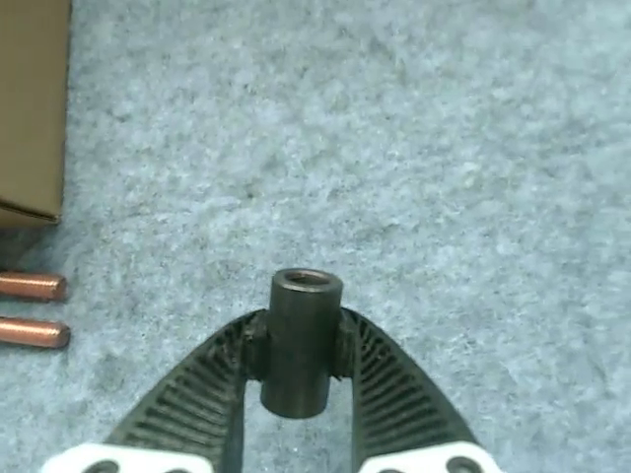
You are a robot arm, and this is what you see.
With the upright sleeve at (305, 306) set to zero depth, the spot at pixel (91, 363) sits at 6.9 centimetres.
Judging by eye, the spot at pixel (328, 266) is 16.4 centimetres from the camera.
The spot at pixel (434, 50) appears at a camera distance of 17.2 centimetres.
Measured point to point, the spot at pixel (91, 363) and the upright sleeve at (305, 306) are 11.7 centimetres apart.
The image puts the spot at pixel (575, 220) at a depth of 15.1 centimetres.
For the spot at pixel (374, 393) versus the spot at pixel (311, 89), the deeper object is the spot at pixel (311, 89).
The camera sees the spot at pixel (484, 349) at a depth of 14.9 centimetres.
